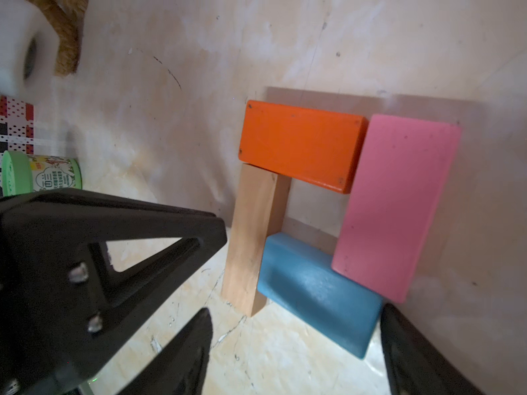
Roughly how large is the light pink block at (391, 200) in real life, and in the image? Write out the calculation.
Actual size ≈ 5.9 cm
Edges: (363, 285), (418, 120)
Size in pixels = √((418 − 363)² + (285 − 120)²) = 174 px
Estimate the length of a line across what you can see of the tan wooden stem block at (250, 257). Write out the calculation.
Actual size ≈ 7.4 cm
Edges: (240, 311), (267, 170)
Size in pixels = √((267 − 240)² + (311 − 170)²) = 144 px
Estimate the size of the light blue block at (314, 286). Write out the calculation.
Actual size ≈ 5.7 cm
Edges: (263, 252), (374, 326)
Size in pixels = √((374 − 263)² + (326 − 252)²) = 133 px
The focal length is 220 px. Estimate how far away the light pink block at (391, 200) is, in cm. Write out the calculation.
Distance from the camera = focal length × actual size / size in pixels = 220 × 5.9 / 174 = 7.5 cm
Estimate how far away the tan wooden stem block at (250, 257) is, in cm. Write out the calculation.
Distance from the camera = focal length × actual size / size in pixels = 220 × 7.4 / 144 = 11.3 cm
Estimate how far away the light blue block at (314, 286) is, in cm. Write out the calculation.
Distance from the camera = focal length × actual size / size in pixels = 220 × 5.7 / 133 = 9.4 cm
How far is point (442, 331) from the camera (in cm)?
8.7
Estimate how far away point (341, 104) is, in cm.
10.2
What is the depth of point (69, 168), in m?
0.265
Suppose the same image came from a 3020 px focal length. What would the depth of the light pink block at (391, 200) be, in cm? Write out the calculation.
Distance from the camera = focal length × actual size / size in pixels = 3020 × 5.9 / 174 = 102.4 cm
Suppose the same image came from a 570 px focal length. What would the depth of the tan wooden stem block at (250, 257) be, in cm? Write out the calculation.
Distance from the camera = focal length × actual size / size in pixels = 570 × 7.4 / 144 = 29.3 cm
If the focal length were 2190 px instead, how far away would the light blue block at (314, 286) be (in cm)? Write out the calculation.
Distance from the camera = focal length × actual size / size in pixels = 2190 × 5.7 / 133 = 93.9 cm
